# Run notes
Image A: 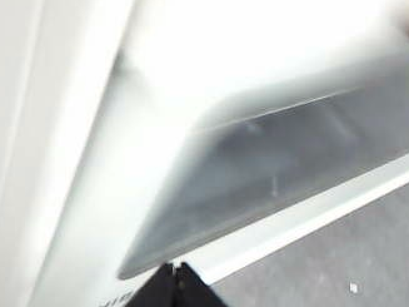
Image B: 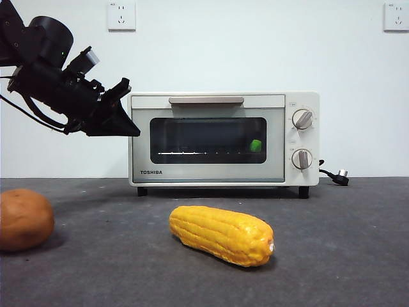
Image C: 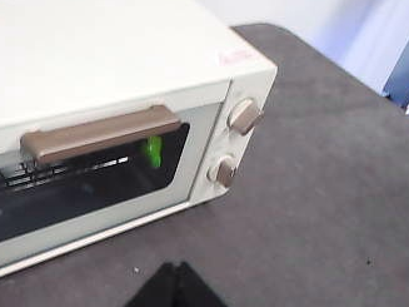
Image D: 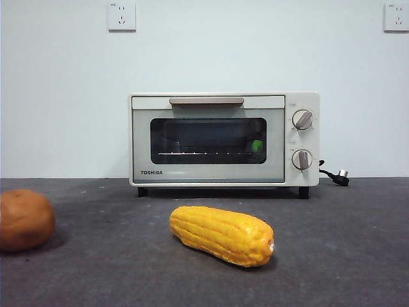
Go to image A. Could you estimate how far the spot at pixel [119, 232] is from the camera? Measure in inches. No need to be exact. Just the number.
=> 6
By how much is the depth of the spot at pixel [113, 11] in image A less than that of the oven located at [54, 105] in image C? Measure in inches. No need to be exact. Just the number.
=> 13
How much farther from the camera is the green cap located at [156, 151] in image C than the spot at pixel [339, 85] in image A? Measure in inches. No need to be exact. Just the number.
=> 15
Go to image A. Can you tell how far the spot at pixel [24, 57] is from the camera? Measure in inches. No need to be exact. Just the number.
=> 4
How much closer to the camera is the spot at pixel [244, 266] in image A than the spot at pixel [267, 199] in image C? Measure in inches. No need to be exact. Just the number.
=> 17
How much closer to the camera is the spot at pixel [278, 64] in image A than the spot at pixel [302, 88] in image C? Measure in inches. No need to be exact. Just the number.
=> 34
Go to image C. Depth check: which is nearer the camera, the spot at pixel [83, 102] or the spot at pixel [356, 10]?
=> spot at pixel [83, 102]
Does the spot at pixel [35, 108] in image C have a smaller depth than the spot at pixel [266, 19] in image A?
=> No.
